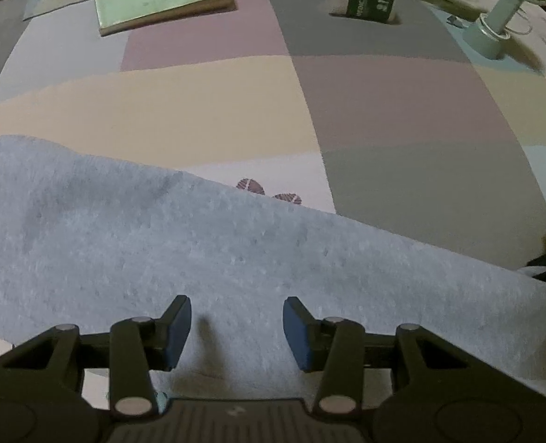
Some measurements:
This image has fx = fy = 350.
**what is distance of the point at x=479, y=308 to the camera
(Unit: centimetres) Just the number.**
21.6

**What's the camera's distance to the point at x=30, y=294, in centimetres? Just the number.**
20.6

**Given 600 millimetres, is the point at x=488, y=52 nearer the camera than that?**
yep

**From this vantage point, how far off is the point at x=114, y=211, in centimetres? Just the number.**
24.0

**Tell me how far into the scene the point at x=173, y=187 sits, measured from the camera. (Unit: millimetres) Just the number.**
239

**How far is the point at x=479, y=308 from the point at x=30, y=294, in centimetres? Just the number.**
32.6

